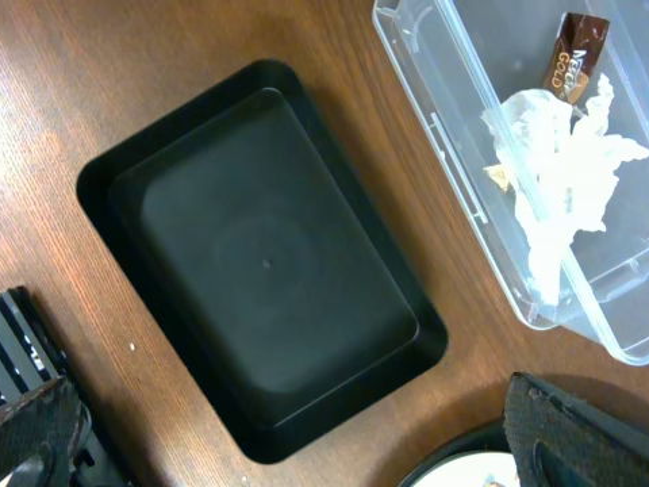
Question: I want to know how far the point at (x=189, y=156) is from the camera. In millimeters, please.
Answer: 352

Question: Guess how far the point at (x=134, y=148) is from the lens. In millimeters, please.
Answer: 337

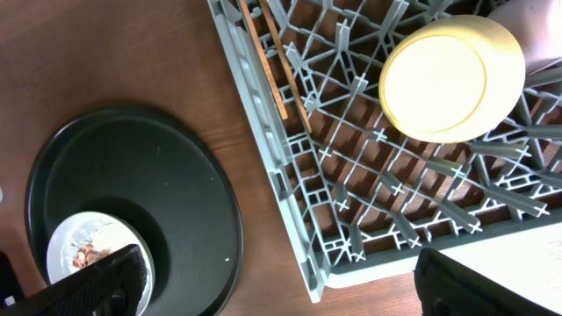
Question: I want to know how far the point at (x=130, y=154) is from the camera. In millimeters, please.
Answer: 420

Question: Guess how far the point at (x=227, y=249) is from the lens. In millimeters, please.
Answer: 404

